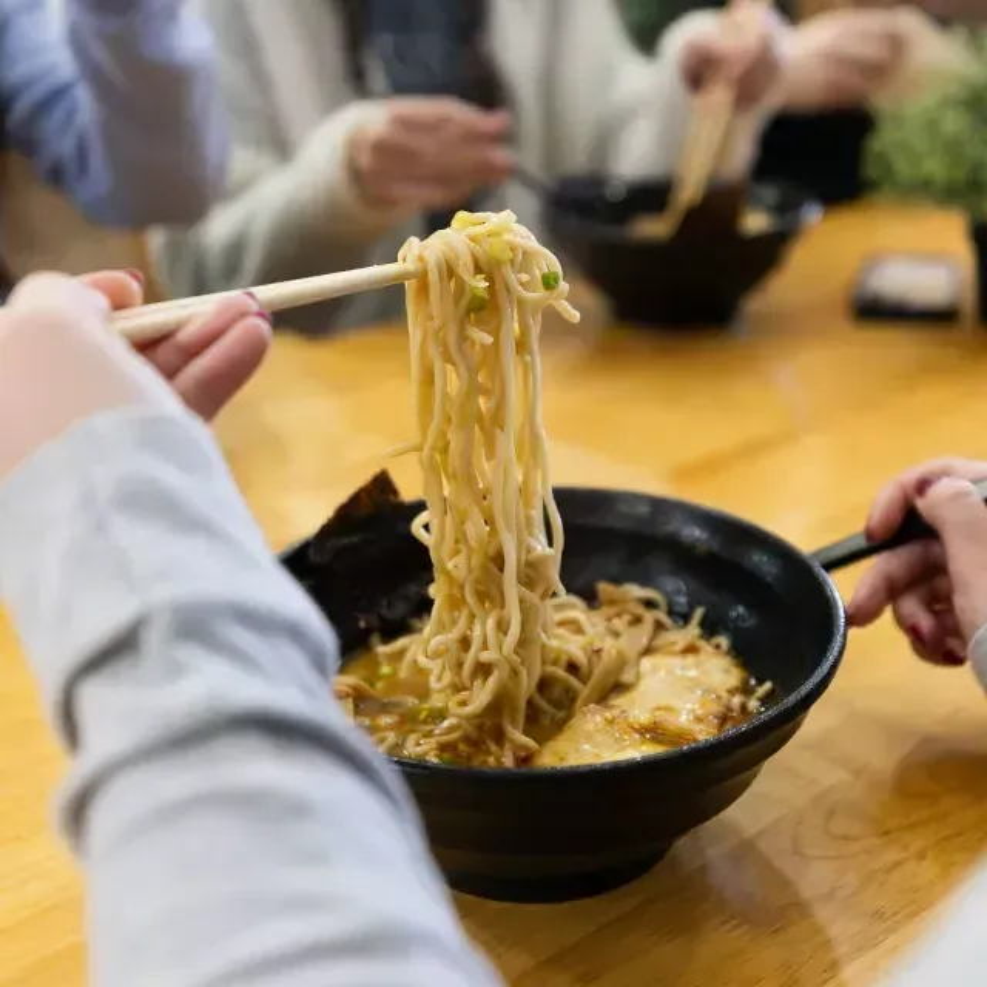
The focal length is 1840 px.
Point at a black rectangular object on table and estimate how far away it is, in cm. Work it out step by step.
Position in the image: (909, 289)
Endpoints: (853, 292), (961, 287)
Size in pixels = √((961 - 853)² + (292 - 287)²) = 108 px
Actual size ≈ 8.1 cm
Depth = focal length · actual size / size in pixels = 1840 · 8.1 / 108 = 138.0 cm
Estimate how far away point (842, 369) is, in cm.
124.2
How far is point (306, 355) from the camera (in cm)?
130.2
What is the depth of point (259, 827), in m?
0.507
